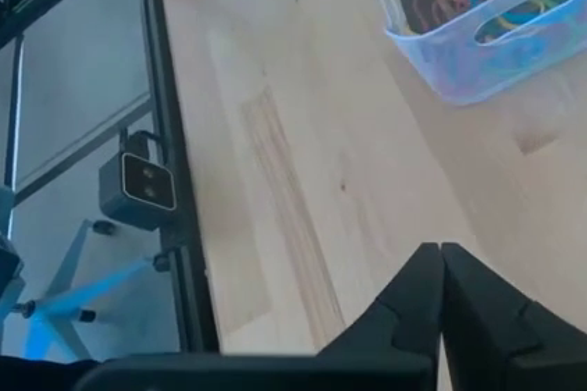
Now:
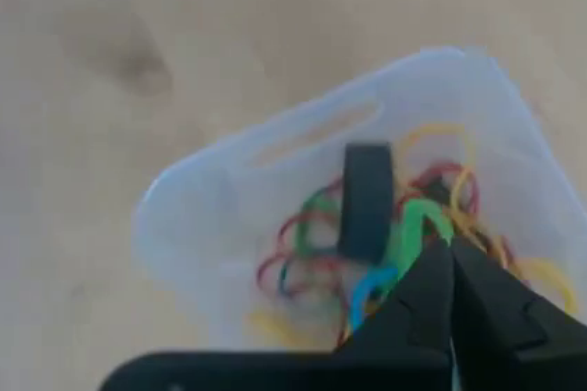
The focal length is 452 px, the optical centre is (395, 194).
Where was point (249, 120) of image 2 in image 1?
out of view
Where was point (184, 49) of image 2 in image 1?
out of view
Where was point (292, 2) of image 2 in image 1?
out of view
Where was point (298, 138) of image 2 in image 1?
out of view
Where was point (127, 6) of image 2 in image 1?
out of view
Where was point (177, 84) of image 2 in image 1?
out of view
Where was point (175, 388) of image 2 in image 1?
on the gripper
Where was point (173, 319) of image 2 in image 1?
[343, 4]
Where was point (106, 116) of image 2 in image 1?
out of view
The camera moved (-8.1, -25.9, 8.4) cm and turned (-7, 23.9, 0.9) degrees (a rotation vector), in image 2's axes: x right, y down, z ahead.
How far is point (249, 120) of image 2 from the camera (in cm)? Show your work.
In image 1: out of view, so can't triangulate
Depth ~ 24.3 cm
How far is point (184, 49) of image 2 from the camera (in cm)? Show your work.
In image 1: out of view, so can't triangulate
Depth ~ 25.4 cm
